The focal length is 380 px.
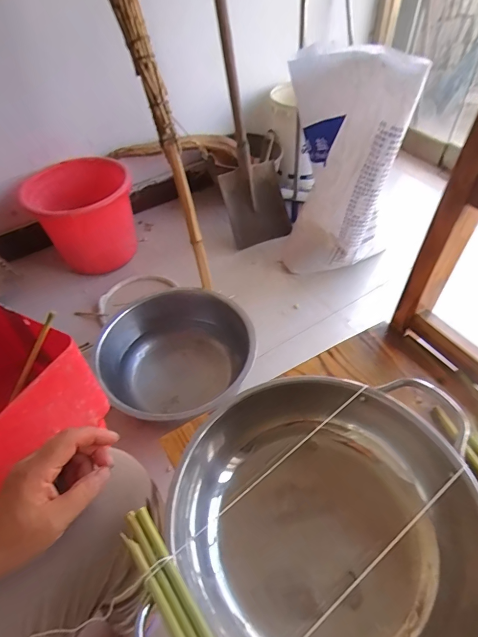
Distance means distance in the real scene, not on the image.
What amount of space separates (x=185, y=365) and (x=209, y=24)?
1.137 metres

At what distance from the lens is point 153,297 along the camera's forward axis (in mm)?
1018

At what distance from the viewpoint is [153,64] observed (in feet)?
2.955

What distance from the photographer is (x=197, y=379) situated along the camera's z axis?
1.102 metres

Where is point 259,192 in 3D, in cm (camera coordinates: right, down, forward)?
(7.2, -45.0, 136.4)

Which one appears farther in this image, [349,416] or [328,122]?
[328,122]

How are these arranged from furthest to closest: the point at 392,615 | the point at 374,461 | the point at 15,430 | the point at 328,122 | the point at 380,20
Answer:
the point at 380,20
the point at 328,122
the point at 15,430
the point at 374,461
the point at 392,615

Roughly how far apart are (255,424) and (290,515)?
0.100 metres

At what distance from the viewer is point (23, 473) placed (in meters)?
0.318

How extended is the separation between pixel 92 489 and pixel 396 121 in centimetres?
91.1

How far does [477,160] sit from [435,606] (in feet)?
1.305

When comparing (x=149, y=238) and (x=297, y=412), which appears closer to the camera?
(x=297, y=412)

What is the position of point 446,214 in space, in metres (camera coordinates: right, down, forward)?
(0.227, -0.114, 0.419)

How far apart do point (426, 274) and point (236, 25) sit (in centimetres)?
135.4

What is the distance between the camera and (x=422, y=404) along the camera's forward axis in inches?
18.63

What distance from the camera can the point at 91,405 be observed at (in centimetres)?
58.7

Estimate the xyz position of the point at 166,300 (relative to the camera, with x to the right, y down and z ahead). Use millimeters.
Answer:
(-194, -49, 1032)

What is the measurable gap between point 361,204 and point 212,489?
2.842ft

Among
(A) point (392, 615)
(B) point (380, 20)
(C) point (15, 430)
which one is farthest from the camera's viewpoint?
(B) point (380, 20)

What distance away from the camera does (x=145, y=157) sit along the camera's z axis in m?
1.361

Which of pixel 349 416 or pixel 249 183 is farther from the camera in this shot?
pixel 249 183

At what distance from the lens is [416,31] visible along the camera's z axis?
1.814 m

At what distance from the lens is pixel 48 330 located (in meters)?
0.525
